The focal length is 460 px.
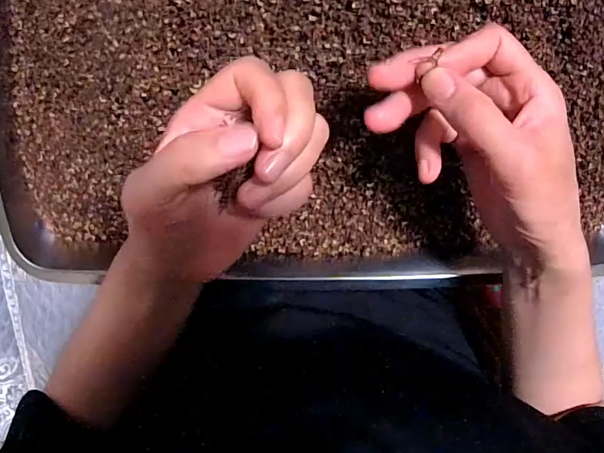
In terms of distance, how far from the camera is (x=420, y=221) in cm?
36.0

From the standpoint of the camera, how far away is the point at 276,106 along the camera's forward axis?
19.3 centimetres

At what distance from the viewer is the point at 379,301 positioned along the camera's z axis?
347mm

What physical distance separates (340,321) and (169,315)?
12.4 cm

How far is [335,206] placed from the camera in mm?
349

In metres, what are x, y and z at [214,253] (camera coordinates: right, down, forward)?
(-0.050, 0.015, 0.259)

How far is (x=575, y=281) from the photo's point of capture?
0.797ft

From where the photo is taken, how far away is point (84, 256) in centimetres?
38.5

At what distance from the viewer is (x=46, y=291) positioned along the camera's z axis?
489 millimetres

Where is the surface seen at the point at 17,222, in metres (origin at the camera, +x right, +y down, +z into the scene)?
(-0.246, 0.001, 0.341)

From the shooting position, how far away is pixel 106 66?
28.5 centimetres

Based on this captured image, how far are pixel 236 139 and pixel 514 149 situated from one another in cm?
12.6

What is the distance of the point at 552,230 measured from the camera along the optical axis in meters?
0.217

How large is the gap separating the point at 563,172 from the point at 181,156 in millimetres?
184

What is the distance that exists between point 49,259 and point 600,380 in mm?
484

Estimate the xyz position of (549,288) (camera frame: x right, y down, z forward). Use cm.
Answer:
(15.2, 4.1, 25.3)
